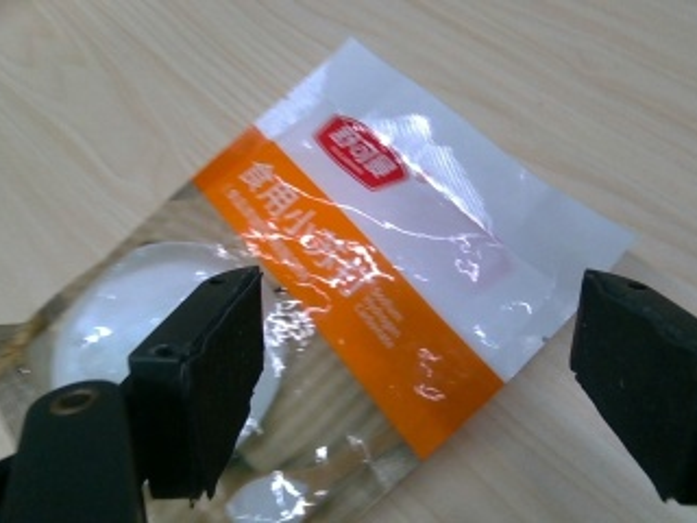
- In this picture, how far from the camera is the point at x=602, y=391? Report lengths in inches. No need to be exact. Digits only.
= 3
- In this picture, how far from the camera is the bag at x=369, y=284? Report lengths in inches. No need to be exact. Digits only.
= 7
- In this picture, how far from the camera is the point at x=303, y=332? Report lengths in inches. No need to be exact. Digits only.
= 7
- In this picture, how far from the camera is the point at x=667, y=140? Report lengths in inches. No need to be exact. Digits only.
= 7
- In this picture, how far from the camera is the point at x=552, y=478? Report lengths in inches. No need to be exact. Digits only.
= 6
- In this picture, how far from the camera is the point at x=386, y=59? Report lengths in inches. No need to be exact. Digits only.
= 9
